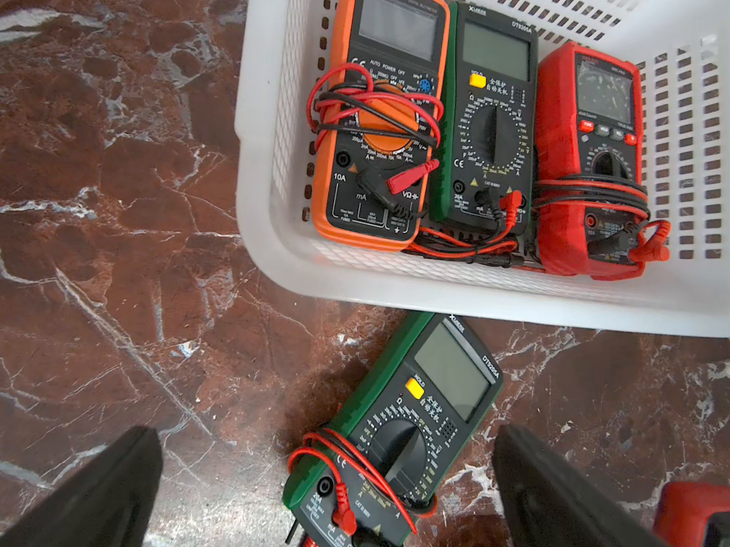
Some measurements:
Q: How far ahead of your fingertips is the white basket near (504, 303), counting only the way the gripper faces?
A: Around 8.6 centimetres.
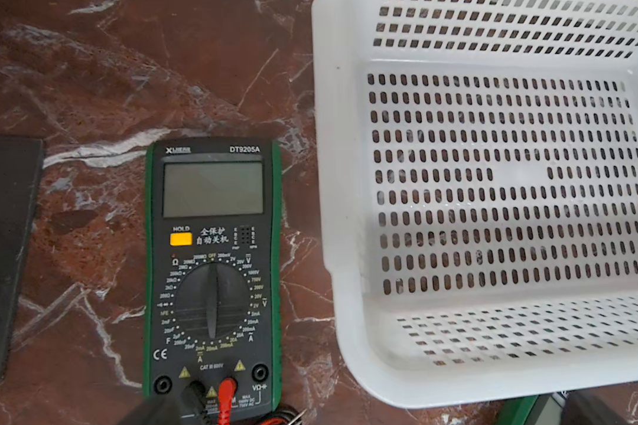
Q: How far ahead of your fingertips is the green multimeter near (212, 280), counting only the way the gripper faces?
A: Around 13.6 centimetres.
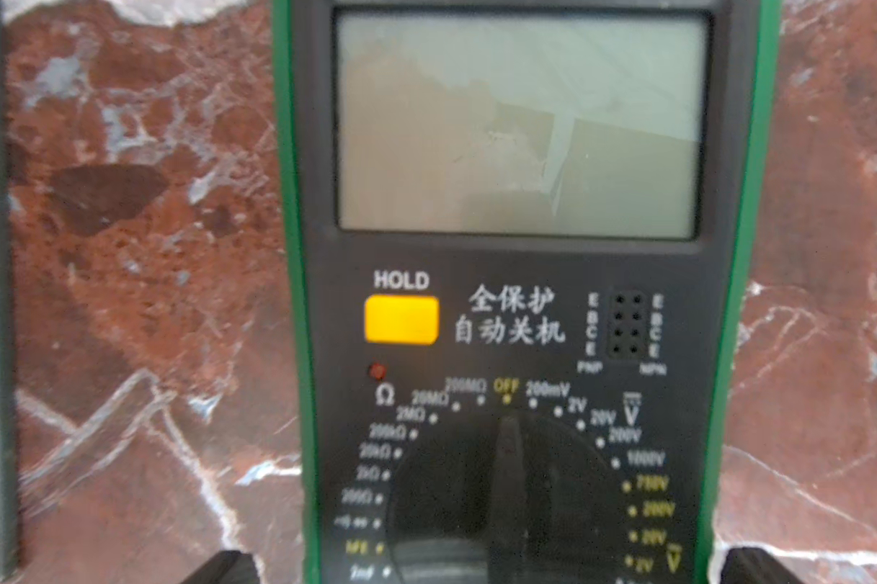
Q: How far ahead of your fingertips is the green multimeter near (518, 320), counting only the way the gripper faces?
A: Around 1.1 centimetres.
